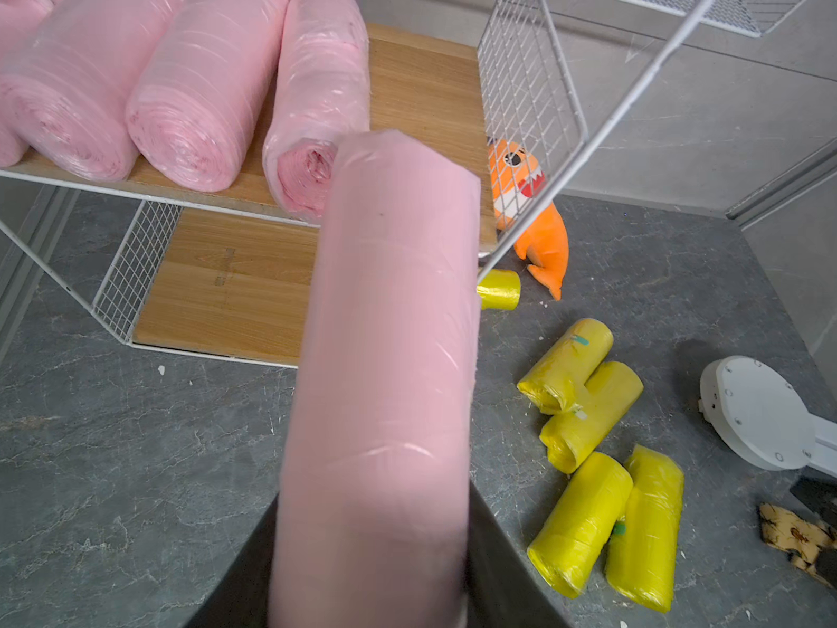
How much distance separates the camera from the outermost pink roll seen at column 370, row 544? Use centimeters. 6 cm
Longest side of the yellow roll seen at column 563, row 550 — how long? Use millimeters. 136 mm
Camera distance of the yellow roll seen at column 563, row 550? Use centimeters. 34 cm
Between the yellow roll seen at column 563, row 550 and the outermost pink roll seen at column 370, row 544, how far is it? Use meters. 0.37 m
